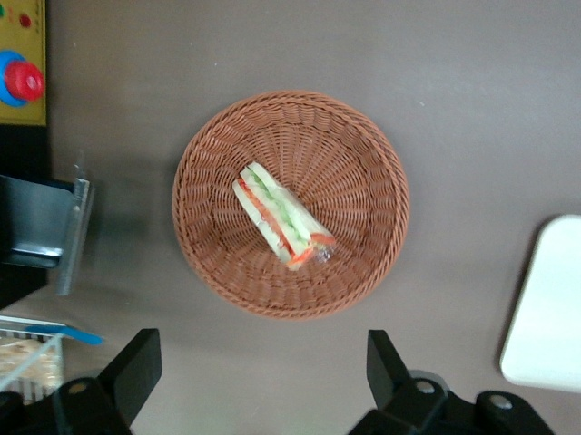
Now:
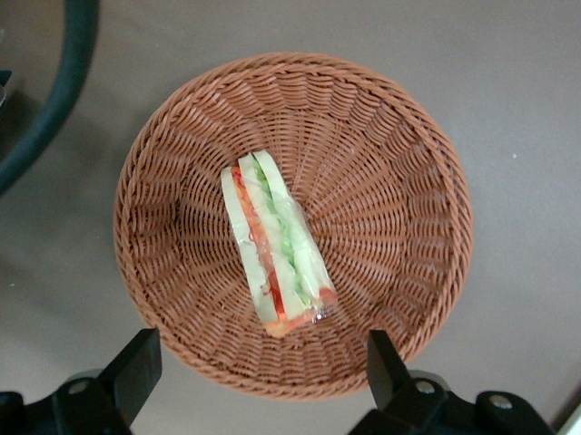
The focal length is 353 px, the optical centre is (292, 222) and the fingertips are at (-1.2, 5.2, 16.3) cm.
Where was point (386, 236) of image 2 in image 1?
[353, 188]
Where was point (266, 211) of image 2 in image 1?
[267, 200]
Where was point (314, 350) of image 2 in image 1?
[333, 279]
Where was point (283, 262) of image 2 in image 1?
[285, 226]
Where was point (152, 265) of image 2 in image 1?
[210, 258]
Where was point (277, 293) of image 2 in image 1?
[288, 245]
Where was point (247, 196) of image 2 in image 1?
[253, 194]
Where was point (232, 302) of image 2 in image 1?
[270, 266]
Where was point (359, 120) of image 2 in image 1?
[307, 120]
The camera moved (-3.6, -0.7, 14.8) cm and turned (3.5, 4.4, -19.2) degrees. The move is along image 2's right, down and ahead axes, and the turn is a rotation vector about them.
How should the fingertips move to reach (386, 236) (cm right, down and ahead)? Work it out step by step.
Same point in image 1: (353, 188)
Lens distortion: small
Corrected for the turn = (353, 188) rotated by (-3.5, -4.4, 19.2) degrees = (330, 227)
Shift in x = 330 - 386 = -56 px
Pixels from centre = 330 - 292 = 38 px
Depth = (focal length * move right - pixels from centre * move ahead) / shift = (353 * (-3.6) - 38 * 14.8) / (-56) = (-1270.8 - 562.4) / (-56) = -1833.2 / (-56) = 32.7 cm
Right of the camera = (x - centre x) * depth / focal length = (386 - 292) * 32.7 / 353 = 8.7 cm
Down from the camera = (y - centre y) * depth / focal length = (236 - 222) * 32.7 / 353 = 1.3 cm
Offset = (right, down, depth) - fingertips = (8.7, 1.3, 32.7) - (-1.2, 5.2, 16.3) = (9.9, -3.9, 16.4) cm
Between the fingers? no
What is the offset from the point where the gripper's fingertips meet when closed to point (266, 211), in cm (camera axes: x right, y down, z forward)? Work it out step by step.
Same point in image 1: (267, 200)
Lens distortion: small
Corrected for the turn = (267, 200) rotated by (-3.5, -4.4, 19.2) degrees = (245, 210)
Shift in x = 245 - 266 = -21 px
Pixels from centre = 245 - 292 = -47 px
Depth = (focal length * move right - pixels from centre * move ahead) / shift = (353 * (-3.6) - (-47) * 14.8) / (-21) = (-1270.8 - (-695.6)) / (-21) = -575.2 / (-21) = 27.4 cm
Right of the camera = (x - centre x) * depth / focal length = (266 - 292) * 27.4 / 353 = -2.0 cm
Down from the camera = (y - centre y) * depth / focal length = (211 - 222) * 27.4 / 353 = -0.9 cm
Offset = (right, down, depth) - fingertips = (-2.0, -0.9, 27.4) - (-1.2, 5.2, 16.3) = (-0.8, -6.1, 11.1) cm
Between the fingers? no
